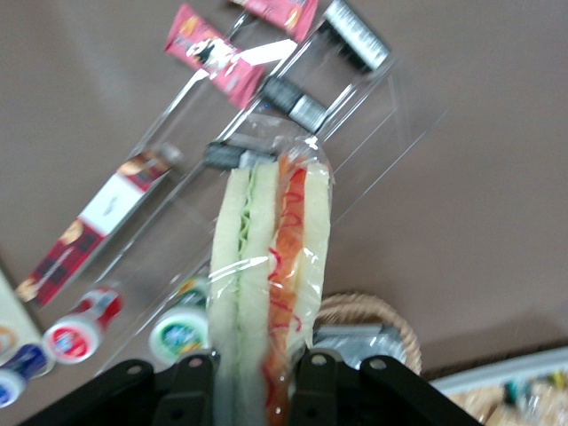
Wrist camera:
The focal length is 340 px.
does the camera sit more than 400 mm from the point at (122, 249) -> Yes.
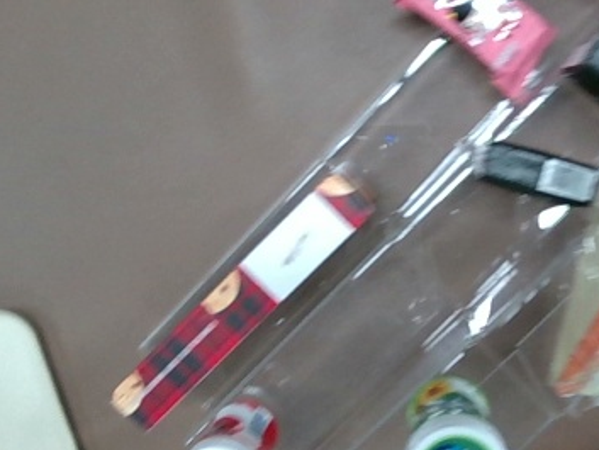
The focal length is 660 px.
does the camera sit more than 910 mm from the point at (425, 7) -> No.
